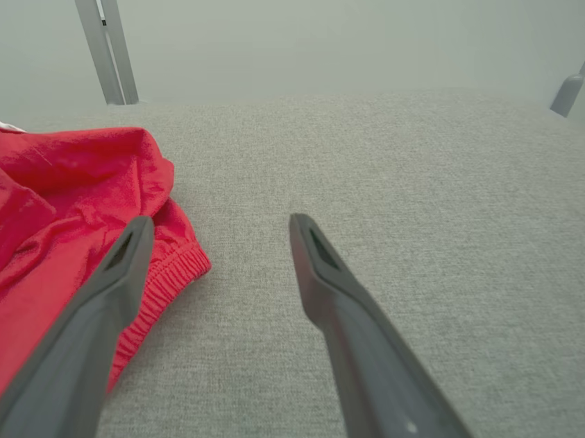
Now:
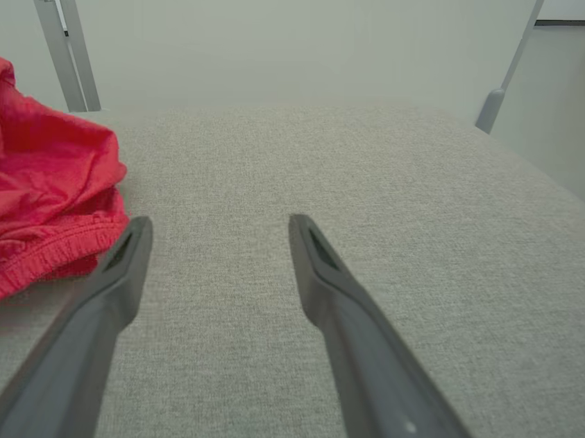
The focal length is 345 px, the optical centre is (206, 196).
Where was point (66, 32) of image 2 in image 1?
[103, 22]
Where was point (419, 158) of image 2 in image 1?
[519, 161]
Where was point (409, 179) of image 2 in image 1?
[512, 188]
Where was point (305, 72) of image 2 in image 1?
[358, 57]
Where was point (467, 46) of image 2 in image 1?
[544, 26]
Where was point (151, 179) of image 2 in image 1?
[202, 183]
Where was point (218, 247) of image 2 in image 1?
[288, 270]
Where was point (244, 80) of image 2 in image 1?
[290, 67]
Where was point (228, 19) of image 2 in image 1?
[274, 0]
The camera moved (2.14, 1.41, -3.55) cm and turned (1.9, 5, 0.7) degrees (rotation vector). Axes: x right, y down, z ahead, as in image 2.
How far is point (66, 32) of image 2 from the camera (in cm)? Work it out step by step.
In image 1: (103, 22)
Lens distortion: small
With the camera's turn undone = (103, 22) rotated by (-1.9, -5, -0.7) degrees = (69, 33)
Shift in x = 69 − 66 = 3 px, too small to triangulate
Depth by eye ≈ 69.8 cm
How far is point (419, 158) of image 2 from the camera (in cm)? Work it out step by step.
In image 1: (519, 161)
Lens distortion: too large to triangulate
Depth by eye ≈ 31.8 cm
